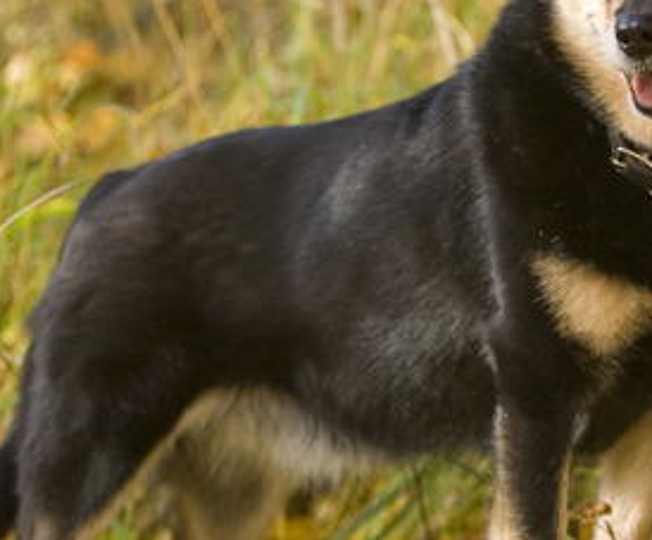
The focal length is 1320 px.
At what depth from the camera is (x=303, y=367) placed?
3.20m

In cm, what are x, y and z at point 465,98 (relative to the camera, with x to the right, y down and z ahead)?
(31, -38, 293)

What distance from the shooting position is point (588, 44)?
273 cm

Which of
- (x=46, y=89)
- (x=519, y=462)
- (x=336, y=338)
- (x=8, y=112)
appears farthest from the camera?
(x=46, y=89)

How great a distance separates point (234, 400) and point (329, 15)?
2182 millimetres

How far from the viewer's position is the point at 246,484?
3588 mm

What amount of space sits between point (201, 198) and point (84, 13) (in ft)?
14.6

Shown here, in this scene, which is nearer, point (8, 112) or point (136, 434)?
point (136, 434)

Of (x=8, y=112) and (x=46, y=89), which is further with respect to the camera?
(x=46, y=89)

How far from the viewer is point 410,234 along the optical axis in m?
2.99

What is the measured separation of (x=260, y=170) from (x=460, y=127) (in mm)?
582

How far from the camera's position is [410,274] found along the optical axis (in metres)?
2.99

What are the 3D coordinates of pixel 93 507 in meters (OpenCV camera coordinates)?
(-0.55, 0.56, 3.19)

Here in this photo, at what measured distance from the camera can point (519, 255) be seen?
2678mm

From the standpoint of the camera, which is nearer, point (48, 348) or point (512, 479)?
point (512, 479)

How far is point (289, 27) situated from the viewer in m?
5.68

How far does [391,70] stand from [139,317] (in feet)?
5.91

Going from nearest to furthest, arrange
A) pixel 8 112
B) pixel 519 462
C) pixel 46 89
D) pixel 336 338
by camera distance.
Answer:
pixel 519 462 → pixel 336 338 → pixel 8 112 → pixel 46 89

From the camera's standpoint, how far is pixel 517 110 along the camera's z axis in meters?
2.81

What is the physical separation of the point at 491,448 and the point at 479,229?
497 mm

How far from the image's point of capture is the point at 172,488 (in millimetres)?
3586

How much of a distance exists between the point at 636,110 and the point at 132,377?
1.35m

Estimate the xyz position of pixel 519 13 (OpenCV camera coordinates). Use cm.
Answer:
(43, -57, 290)
